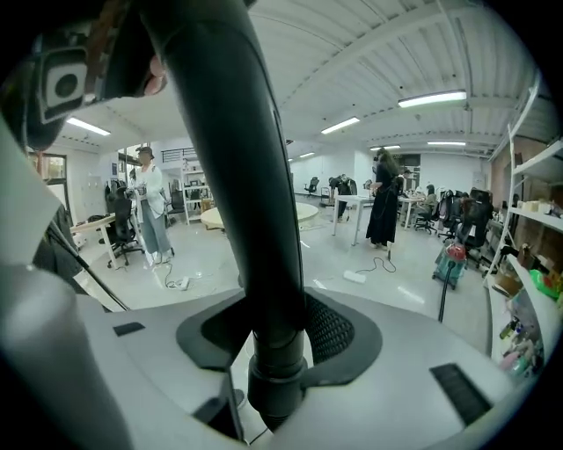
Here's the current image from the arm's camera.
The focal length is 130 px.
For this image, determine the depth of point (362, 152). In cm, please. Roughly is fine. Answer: Somewhere near 453 cm.
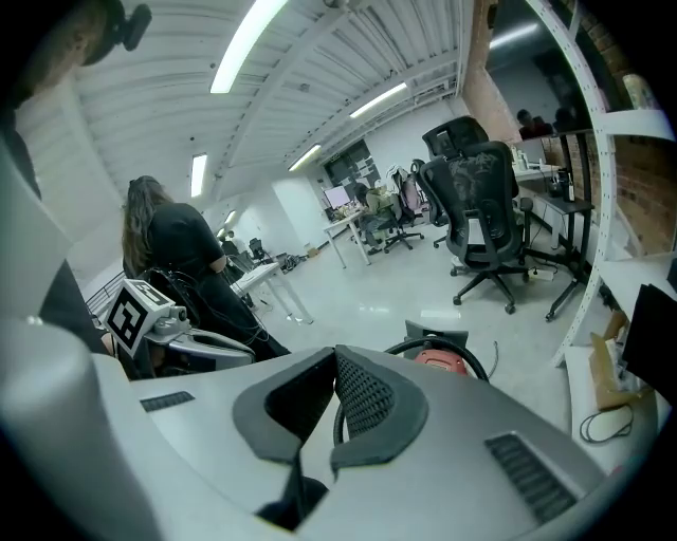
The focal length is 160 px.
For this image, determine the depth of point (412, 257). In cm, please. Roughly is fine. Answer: Somewhere near 203 cm.
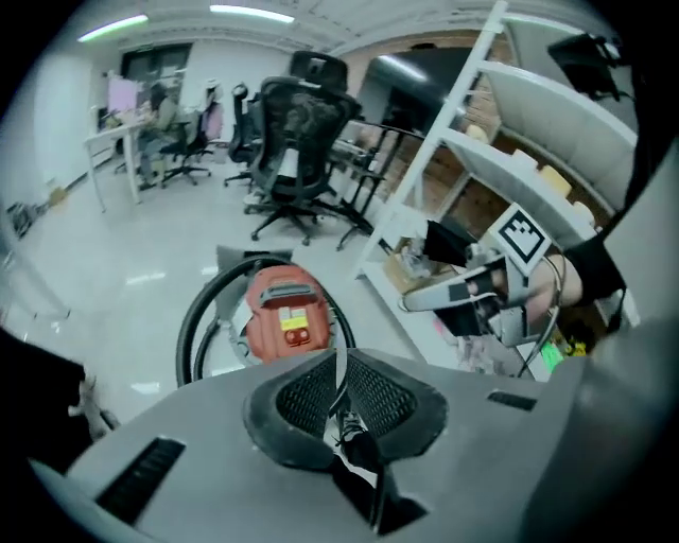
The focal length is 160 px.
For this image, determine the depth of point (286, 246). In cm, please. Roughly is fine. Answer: Somewhere near 118 cm.
